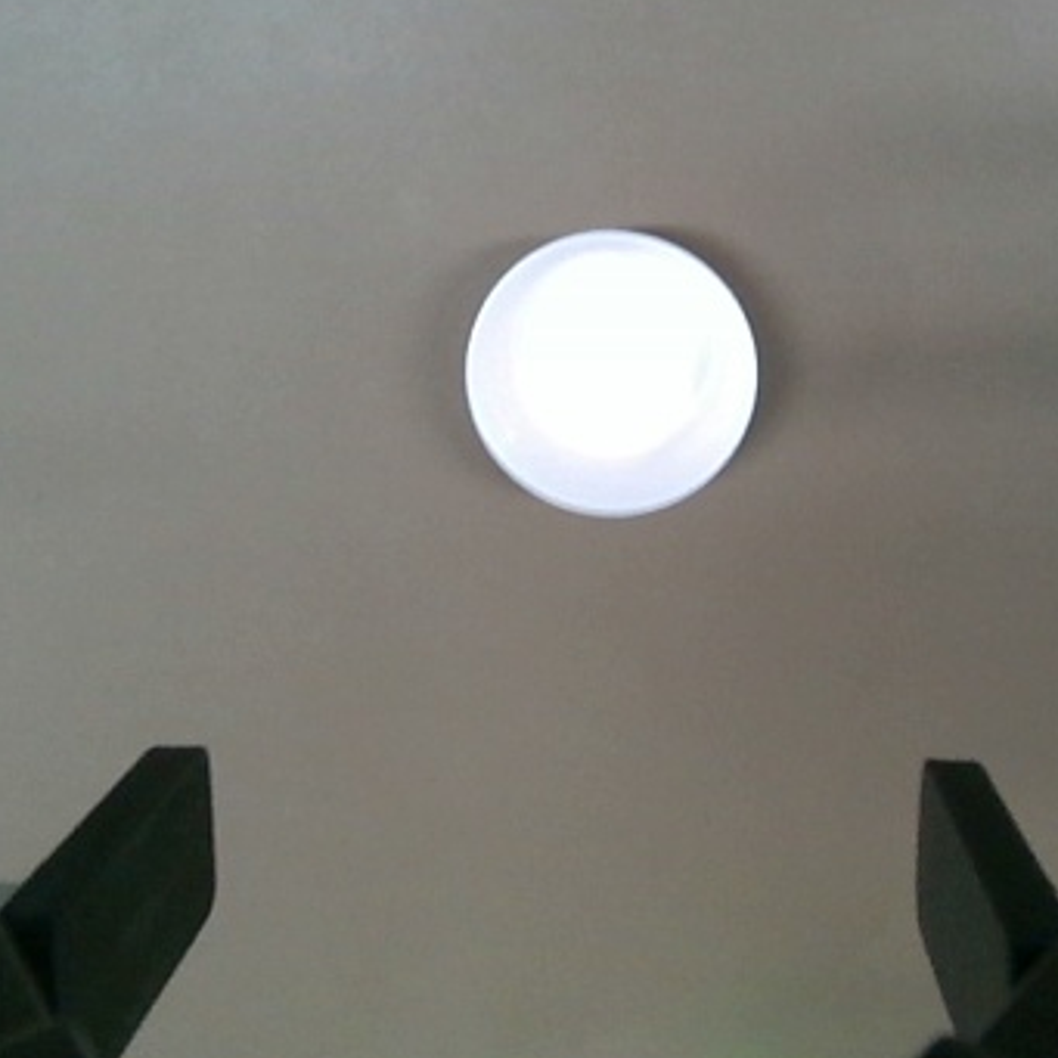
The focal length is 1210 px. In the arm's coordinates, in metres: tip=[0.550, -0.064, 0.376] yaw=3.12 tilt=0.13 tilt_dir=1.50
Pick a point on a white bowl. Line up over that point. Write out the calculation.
White bowl: pixel (609, 345)
Going straight down, the gripper lands at: (624, 329)
Gap right in the image ≈ -0.007 m
Gap up in the image ≈ -0.007 m
Image right, in the arm's axes = (cos(yaw), sin(yaw)) = (cos(3.12), sin(3.12)) = (-1.000, 0.022)
Image up, in the arm's axes = (-sin(yaw), cos(yaw)) = (-0.022, -1.000)
Move = gap right × image right + gap up × image up = -0.007 × (-1.000, 0.022) + (-0.007) × (-0.022, -1.000) = (0.007, 0.007) m
Goal = tip + move = (0.550, -0.064) + (0.007, 0.007) = (0.557, -0.057) m
Length of the move = √(0.007² + 0.007²) = 0.010 m
Lined up already (within 0.02 m)? 0.010 < 0.02, so yes
